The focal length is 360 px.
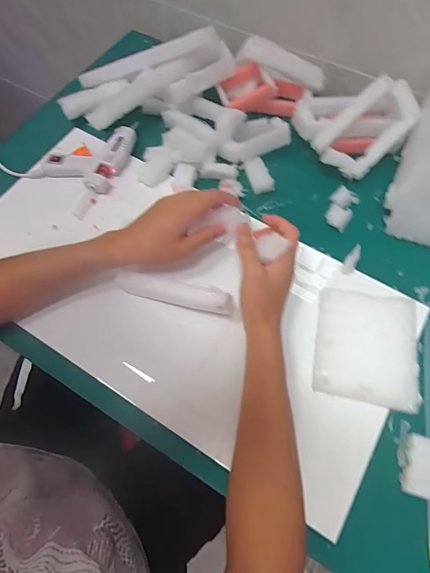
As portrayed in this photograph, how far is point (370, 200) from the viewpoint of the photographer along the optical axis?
555 mm

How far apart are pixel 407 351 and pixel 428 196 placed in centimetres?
18.5

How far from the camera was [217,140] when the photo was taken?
543 millimetres

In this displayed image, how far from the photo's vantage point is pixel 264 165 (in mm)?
554

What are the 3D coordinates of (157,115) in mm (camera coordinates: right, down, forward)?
(-98, -291, 617)

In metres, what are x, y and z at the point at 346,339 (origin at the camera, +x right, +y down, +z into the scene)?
(0.157, 0.064, 0.434)

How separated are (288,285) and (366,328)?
120mm

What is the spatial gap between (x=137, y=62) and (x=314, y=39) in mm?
594

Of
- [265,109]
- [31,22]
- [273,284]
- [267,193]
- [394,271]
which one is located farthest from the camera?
[31,22]

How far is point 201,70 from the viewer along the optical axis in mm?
572

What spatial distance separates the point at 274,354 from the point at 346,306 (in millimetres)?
126

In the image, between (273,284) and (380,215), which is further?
(380,215)

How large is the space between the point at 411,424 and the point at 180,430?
26.3cm

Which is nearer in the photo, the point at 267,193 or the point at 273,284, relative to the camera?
the point at 273,284

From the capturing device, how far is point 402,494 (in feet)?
1.293

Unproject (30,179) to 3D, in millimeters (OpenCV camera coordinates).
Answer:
(-279, -161, 549)

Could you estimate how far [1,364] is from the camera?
1.171 metres

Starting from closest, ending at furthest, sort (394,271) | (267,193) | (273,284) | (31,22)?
1. (273,284)
2. (394,271)
3. (267,193)
4. (31,22)

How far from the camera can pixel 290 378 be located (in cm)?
44.0

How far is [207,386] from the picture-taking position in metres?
0.430

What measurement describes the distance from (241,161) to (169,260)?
219 mm

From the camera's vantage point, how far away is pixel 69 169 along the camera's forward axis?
0.539 meters
